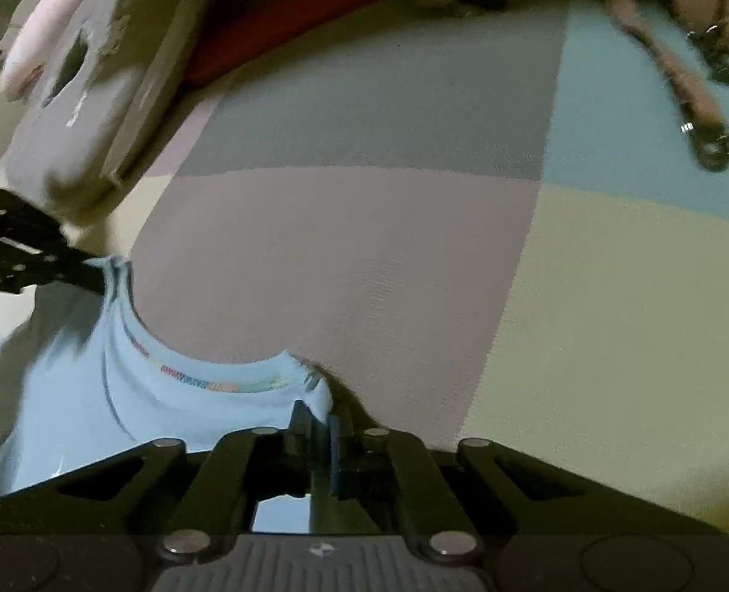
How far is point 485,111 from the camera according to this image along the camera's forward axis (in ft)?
0.568

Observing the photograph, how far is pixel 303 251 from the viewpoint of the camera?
0.192 meters

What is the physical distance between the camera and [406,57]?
20.8 cm

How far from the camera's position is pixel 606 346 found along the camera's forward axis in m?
0.122

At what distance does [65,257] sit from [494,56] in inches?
11.72

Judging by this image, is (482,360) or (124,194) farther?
(124,194)

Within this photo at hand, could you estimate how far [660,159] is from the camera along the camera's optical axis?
0.427ft

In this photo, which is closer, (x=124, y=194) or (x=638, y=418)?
(x=638, y=418)

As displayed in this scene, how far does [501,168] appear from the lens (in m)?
0.160

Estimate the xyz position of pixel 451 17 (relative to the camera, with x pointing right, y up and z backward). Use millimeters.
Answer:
(50, 148, -205)

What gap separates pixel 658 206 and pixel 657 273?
0.024 m

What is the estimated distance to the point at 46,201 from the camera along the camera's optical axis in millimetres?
302

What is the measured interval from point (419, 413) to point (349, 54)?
0.201 metres

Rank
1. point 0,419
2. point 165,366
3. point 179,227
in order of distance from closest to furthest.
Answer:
point 165,366 → point 179,227 → point 0,419

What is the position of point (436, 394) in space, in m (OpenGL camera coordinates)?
(0.024, -0.032, -0.142)

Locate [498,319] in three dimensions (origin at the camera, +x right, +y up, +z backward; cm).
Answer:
(4.3, -0.7, -14.2)

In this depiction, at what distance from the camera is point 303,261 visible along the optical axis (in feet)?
0.625

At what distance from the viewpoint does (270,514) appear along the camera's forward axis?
13.7 cm

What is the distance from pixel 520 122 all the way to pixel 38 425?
361 mm

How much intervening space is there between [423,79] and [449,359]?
134 mm

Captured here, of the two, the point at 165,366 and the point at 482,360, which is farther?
the point at 165,366

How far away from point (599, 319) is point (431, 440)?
65 mm

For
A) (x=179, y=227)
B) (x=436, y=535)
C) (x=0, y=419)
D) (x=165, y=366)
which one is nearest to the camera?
(x=436, y=535)
